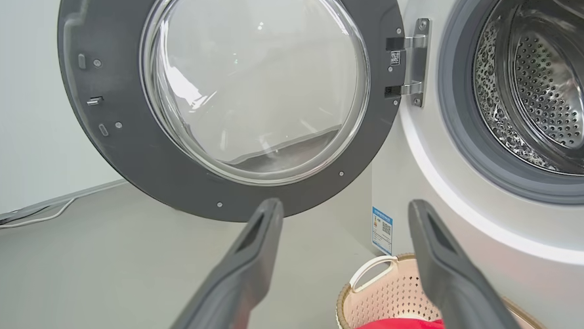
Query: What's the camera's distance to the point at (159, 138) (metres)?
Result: Its depth is about 0.428 metres.
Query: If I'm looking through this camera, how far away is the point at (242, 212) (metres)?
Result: The camera is 0.510 metres from the point at (242, 212).
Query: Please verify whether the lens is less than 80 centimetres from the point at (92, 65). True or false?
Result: true
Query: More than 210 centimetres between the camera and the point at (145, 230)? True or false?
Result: false
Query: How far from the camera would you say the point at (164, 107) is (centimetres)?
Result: Somewhere near 40.8 centimetres.
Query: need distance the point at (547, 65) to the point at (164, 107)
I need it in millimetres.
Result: The distance is about 755 millimetres.
